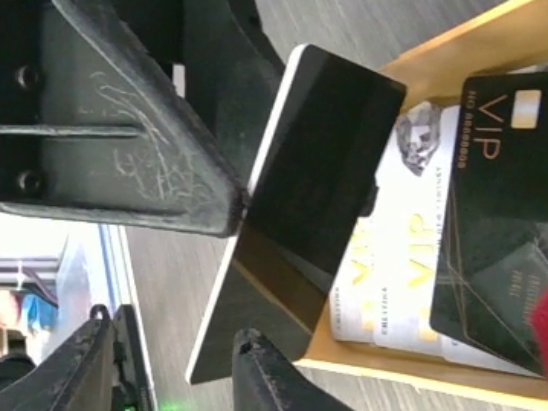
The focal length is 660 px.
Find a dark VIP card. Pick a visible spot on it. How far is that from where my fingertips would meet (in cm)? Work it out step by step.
Where the fingertips would meet: at (171, 331), depth ≈ 14.9 cm
Dark VIP card: at (536, 116), depth ≈ 18.9 cm
Forward = object depth - fingertip depth = 18.9 - 14.9 = 4.0 cm
Right of the fingertips ≈ 10.4 cm
Down from the fingertips ≈ -5.7 cm
Distance = √(forward² + right² + down²) = √(4.0² + 10.4² + (-5.7)²) = 12.5 cm
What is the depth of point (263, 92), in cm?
21.2
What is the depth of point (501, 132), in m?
0.201
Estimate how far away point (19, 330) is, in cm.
109.9
